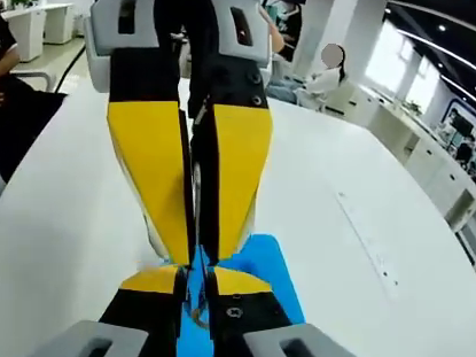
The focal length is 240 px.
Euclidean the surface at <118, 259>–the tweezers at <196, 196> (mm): 207
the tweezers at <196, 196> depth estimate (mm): 77
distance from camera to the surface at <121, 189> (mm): 302
